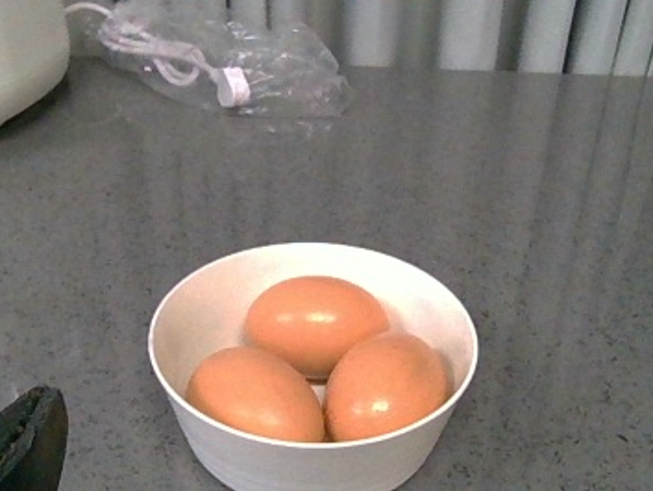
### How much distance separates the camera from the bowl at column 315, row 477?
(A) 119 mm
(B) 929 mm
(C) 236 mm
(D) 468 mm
C

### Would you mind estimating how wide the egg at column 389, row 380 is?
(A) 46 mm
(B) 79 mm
A

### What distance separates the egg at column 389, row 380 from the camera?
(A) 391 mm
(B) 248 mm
B

